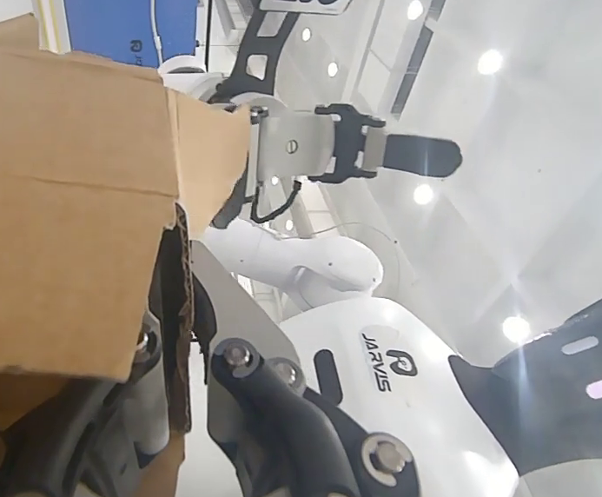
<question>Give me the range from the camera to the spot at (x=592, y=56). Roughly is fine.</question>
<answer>425 centimeters.</answer>
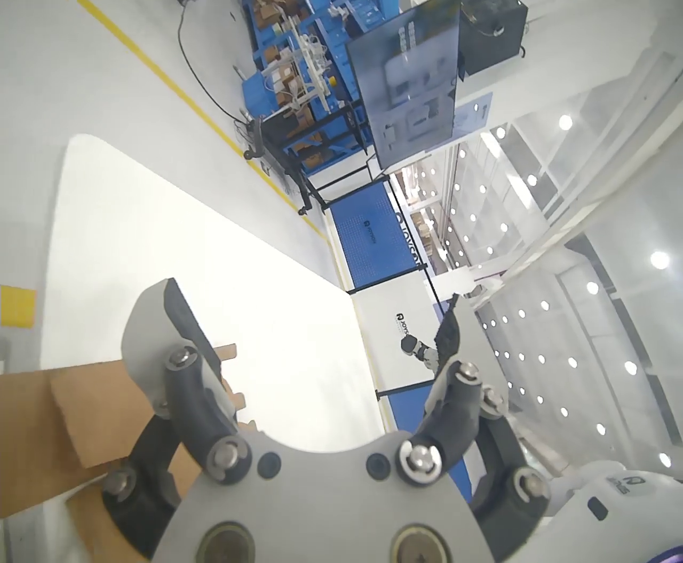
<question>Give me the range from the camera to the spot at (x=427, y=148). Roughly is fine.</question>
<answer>271 centimeters.</answer>
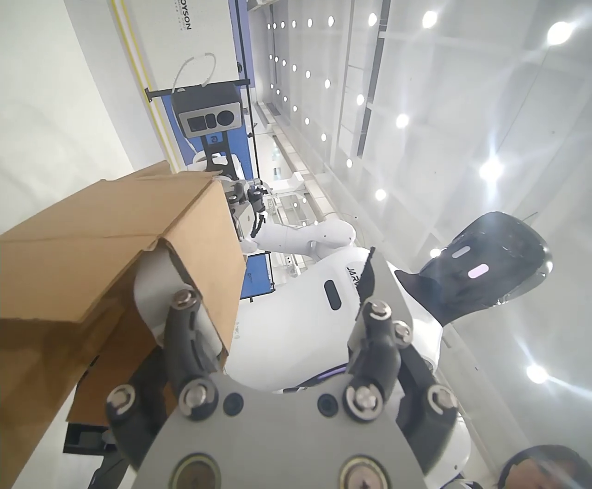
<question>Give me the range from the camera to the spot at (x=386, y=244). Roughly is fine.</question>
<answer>542 centimeters.</answer>
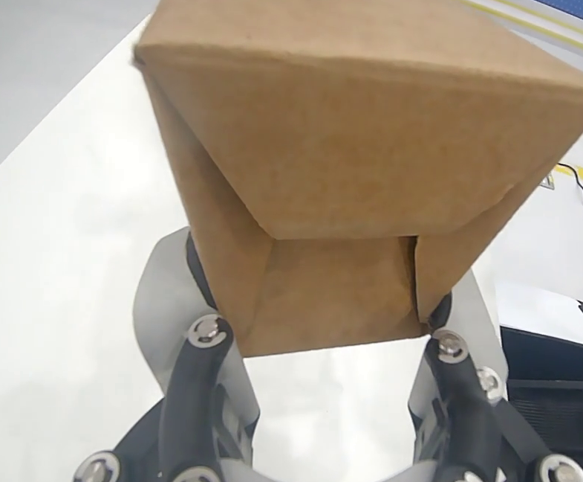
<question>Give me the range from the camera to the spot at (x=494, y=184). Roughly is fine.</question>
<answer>7 centimeters.</answer>
